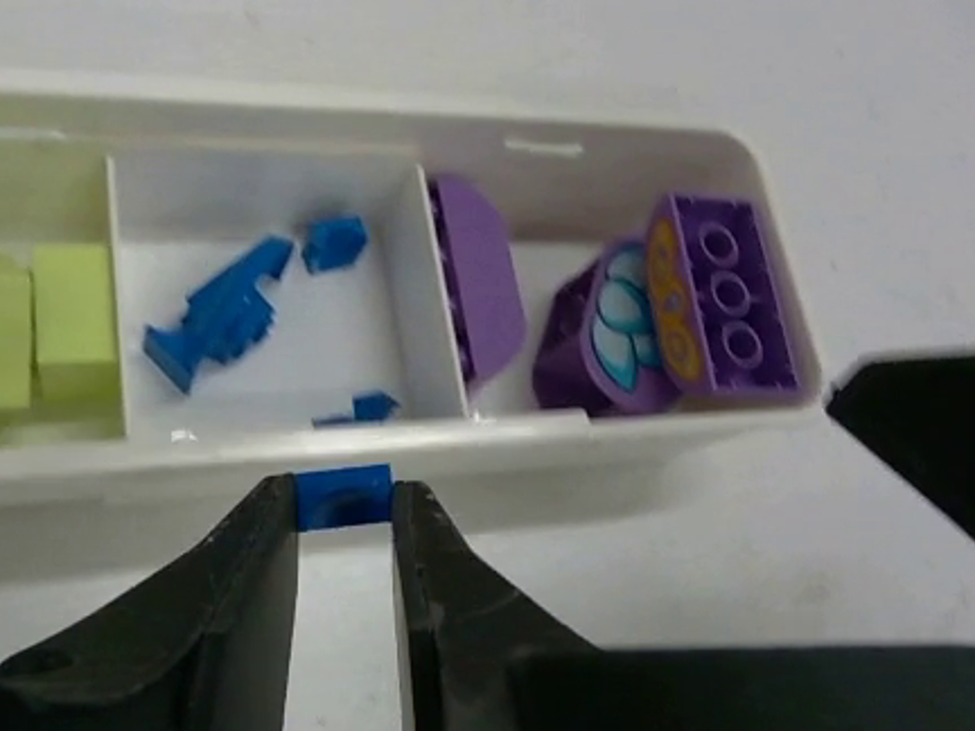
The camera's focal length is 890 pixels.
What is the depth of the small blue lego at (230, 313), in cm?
24.3
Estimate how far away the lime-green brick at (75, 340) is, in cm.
22.2
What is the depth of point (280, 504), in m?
0.13
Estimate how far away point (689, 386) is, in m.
0.25
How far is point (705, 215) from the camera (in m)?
0.27
